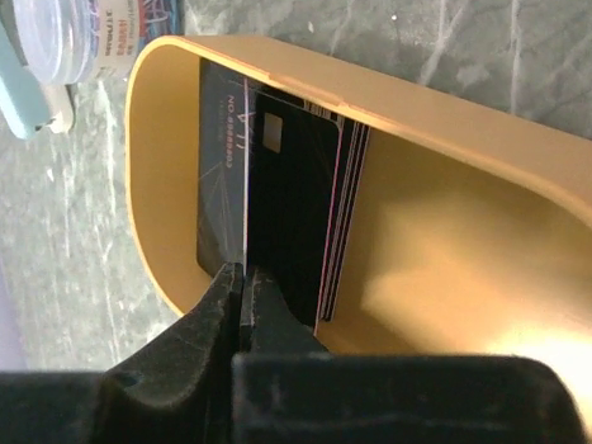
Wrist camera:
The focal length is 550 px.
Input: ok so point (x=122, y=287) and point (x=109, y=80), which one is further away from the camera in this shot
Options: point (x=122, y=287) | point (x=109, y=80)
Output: point (x=122, y=287)
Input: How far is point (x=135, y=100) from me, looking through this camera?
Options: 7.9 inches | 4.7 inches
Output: 7.9 inches
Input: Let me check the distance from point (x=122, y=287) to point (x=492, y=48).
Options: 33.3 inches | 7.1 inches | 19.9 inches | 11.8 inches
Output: 11.8 inches
